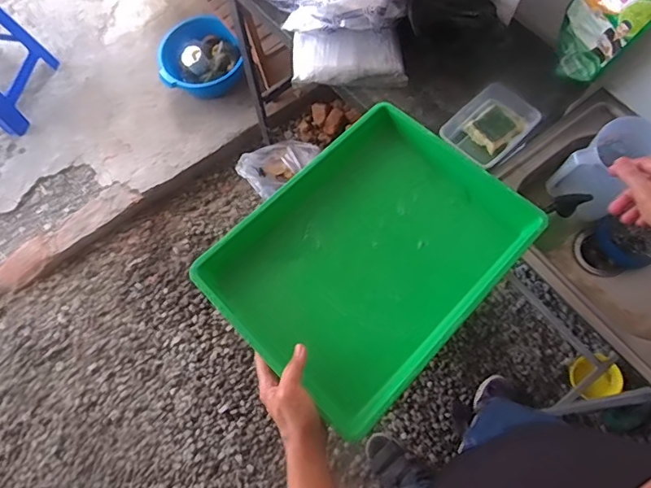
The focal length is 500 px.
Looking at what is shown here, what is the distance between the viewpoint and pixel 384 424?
141.7 centimetres

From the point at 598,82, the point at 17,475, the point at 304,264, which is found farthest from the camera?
the point at 17,475

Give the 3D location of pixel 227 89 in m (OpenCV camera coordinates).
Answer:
(-0.331, -0.520, 1.677)

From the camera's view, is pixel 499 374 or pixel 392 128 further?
pixel 499 374

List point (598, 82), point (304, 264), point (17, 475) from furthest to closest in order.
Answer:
1. point (17, 475)
2. point (598, 82)
3. point (304, 264)

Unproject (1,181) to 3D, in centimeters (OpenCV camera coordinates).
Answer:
(-110.1, -21.1, 168.8)

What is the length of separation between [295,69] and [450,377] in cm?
96.3

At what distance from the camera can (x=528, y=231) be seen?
2.174 feet

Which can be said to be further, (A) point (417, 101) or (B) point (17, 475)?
(B) point (17, 475)

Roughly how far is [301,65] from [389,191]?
0.415 metres

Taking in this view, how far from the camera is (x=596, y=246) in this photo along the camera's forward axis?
1.014 m

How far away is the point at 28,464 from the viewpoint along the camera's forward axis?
4.712 ft

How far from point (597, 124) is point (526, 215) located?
0.462m

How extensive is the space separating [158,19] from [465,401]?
1.722m

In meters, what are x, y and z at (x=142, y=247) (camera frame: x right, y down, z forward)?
(-0.604, 0.012, 1.644)

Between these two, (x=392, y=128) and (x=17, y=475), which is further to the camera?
(x=17, y=475)

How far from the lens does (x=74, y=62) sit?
6.134 feet

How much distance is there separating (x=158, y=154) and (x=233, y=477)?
1.035 meters

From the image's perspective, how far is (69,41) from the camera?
1.908m

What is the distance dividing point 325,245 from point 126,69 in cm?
149.2

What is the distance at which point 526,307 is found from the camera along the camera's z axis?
1.492 meters

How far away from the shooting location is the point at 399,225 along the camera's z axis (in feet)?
2.322

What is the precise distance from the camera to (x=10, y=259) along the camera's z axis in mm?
1623
